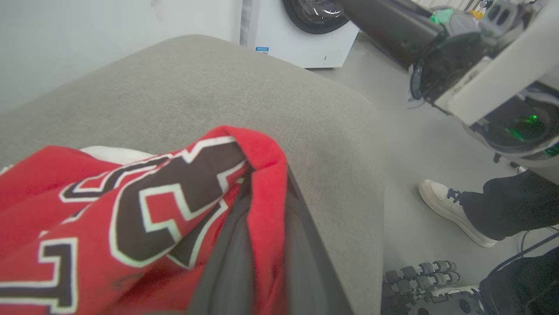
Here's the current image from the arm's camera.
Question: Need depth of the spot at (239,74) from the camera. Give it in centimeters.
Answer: 38.3 centimeters from the camera.

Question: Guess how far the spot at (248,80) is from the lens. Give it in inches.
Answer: It's 14.7 inches away.

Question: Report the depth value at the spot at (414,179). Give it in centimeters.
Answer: Its depth is about 102.2 centimeters.

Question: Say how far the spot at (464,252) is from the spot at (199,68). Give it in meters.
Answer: Looks like 1.095 meters.

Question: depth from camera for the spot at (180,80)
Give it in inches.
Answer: Roughly 12.9 inches from the viewpoint.

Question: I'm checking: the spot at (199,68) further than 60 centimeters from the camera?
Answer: No

